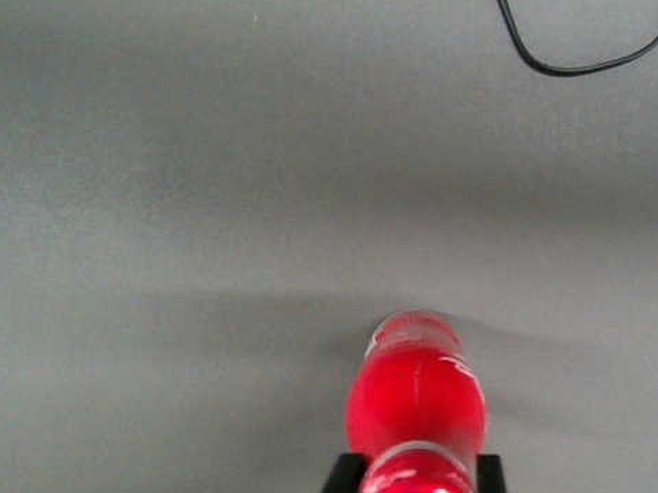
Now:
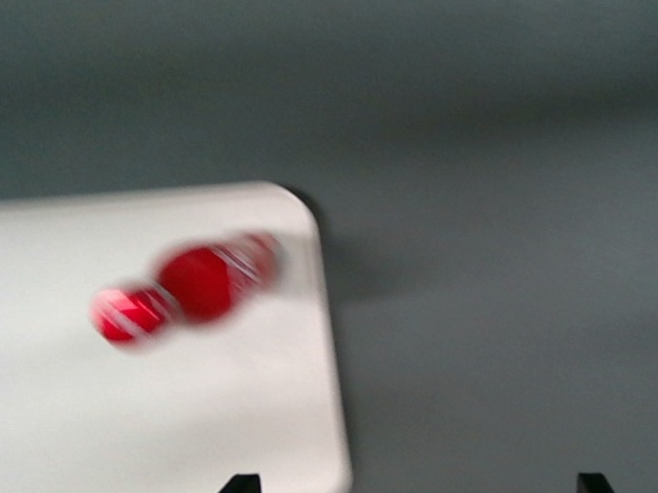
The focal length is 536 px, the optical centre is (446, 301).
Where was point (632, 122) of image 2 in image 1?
[282, 228]
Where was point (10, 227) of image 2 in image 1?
out of view
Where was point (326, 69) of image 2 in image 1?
out of view
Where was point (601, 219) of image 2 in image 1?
[225, 352]
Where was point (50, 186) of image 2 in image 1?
out of view
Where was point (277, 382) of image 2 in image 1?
out of view
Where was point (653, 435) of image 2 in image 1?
out of view
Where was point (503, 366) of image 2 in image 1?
out of view
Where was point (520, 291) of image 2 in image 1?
[98, 427]
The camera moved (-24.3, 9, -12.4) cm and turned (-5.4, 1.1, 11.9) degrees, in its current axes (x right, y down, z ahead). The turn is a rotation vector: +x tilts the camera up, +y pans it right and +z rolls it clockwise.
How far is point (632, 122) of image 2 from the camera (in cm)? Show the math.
Same point in image 1: (282, 228)
Lens distortion: small
Without the rotation = (282, 228) rotated by (5.4, -1.1, -11.9) degrees = (251, 213)
Disparity in x = 251 − 632 = -381 px
Pixels from centre = 251 − 446 = -195 px
Depth = (focal length × move right − pixels from centre × move ahead) / disparity = (536 × (-24.3) − (-195) × (-12.4)) / (-381) = (-13024.8 − 2418) / (-381) = -15442.8 / (-381) = 40.5 cm
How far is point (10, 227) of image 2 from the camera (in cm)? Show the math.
Same point in image 1: out of view, so can't triangulate
Depth ≈ 38.8 cm
